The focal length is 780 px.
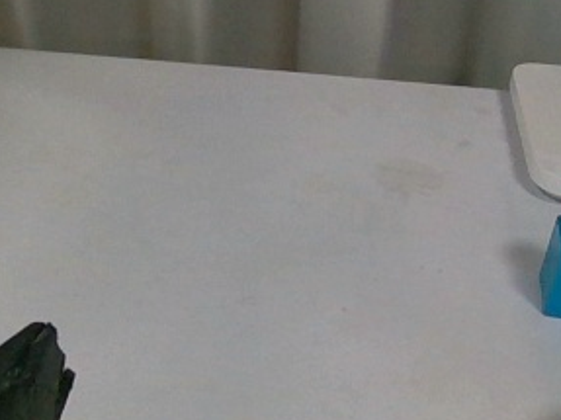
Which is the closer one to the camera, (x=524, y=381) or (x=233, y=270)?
(x=524, y=381)

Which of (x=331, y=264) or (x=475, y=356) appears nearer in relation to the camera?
(x=475, y=356)

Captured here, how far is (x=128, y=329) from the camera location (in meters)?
0.35

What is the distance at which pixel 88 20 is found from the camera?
64.7 centimetres

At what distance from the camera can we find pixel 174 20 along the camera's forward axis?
2.070 feet

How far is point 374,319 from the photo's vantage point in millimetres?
362

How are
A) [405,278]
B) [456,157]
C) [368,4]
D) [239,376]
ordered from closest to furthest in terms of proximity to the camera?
[239,376] < [405,278] < [456,157] < [368,4]

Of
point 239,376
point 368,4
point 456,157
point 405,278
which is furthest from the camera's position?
point 368,4

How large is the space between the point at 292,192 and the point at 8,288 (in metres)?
0.16

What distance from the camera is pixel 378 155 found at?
49.0cm

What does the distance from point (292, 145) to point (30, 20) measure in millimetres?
282

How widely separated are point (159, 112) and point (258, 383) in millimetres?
256

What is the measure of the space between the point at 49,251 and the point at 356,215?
0.16m

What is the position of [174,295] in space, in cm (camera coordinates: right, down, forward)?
(-5.0, 4.1, 37.3)

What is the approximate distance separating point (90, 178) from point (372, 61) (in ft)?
0.88

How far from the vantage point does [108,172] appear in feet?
1.51

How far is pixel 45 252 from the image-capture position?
0.40 metres

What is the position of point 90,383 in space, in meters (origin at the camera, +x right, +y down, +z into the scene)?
(-0.078, 0.072, 0.325)

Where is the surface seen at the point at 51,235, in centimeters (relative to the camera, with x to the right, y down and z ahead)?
(-11.9, 1.3, 41.0)

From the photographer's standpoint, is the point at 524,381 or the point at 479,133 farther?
the point at 479,133

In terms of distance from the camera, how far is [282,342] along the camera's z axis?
13.72 inches

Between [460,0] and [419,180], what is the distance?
0.738 feet

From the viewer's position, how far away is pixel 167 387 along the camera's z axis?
1.064 ft
